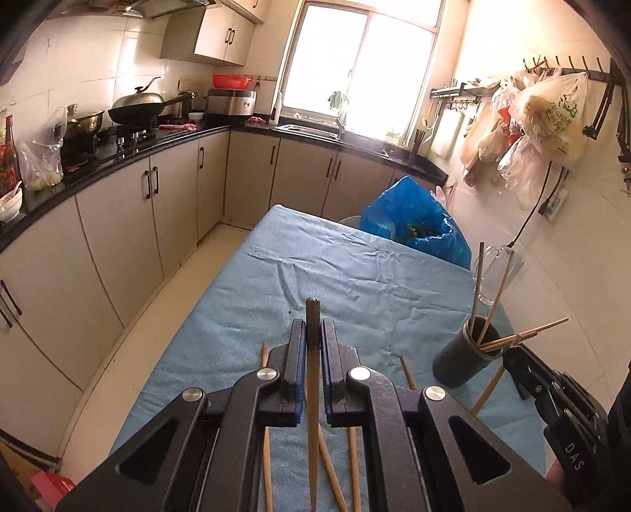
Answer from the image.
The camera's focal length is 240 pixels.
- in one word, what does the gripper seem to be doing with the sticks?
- sorting
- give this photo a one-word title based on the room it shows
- kitchen
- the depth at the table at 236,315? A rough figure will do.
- About 34 cm.
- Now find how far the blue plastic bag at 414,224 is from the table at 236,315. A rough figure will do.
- About 78 cm.
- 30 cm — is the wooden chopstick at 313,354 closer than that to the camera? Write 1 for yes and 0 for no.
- 1
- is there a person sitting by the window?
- no, nobody's there
